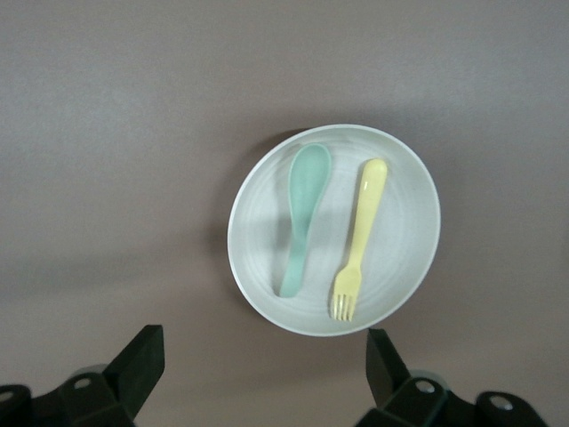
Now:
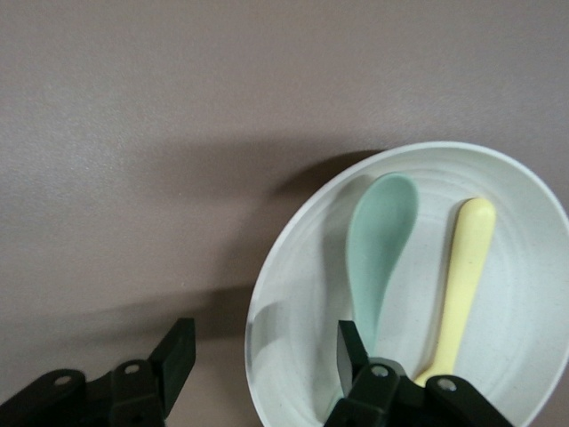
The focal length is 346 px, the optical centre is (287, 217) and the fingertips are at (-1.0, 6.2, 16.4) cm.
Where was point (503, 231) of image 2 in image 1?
[395, 180]
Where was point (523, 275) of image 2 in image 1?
[409, 209]
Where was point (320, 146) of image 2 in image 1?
[273, 125]
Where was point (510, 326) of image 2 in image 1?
[402, 243]
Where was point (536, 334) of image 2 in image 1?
[416, 247]
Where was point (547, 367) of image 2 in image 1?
[421, 267]
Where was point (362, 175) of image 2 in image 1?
[296, 144]
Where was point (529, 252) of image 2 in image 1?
[411, 193]
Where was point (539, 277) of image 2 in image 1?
[417, 210]
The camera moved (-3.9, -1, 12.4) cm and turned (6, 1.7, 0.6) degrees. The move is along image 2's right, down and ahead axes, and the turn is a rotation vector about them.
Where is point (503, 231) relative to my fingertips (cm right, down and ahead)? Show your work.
Same point in image 1: (395, 180)
Lens distortion: small
Without the rotation = (395, 180) rotated by (-6, -1.7, -0.6) degrees = (383, 215)
Disparity in x = 383 - 503 = -120 px
Pixels from centre = 383 - 287 = 96 px
Depth = (focal length · move right - pixels from centre · move ahead) / disparity = (346 · (-3.9) - 96 · 12.4) / (-120) = (-1349.4 - 1190.4) / (-120) = -2539.8 / (-120) = 21.2 cm
Right of the camera ≈ 13.4 cm
Down from the camera ≈ 0.9 cm
From the fingertips = (right, down, depth) - fingertips = (13.4, 0.9, 21.2) - (-1.0, 6.2, 16.4) = (14.4, -5.3, 4.8) cm
Would the fingertips close on that exact spot? no
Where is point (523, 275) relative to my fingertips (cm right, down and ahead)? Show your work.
Same point in image 1: (409, 209)
Lens distortion: small
Without the rotation = (409, 209) rotated by (-6, -1.7, -0.6) degrees = (398, 244)
Disparity in x = 398 - 523 = -125 px
Pixels from centre = 398 - 287 = 111 px
Depth = (focal length · move right - pixels from centre · move ahead) / disparity = (346 · (-3.9) - 111 · 12.4) / (-125) = (-1349.4 - 1376.4) / (-125) = -2725.8 / (-125) = 21.8 cm
Right of the camera ≈ 15.1 cm
Down from the camera ≈ 3.7 cm
From the fingertips = (right, down, depth) - fingertips = (15.1, 3.7, 21.8) - (-1.0, 6.2, 16.4) = (16.1, -2.5, 5.4) cm
Would the fingertips close on that exact spot? no
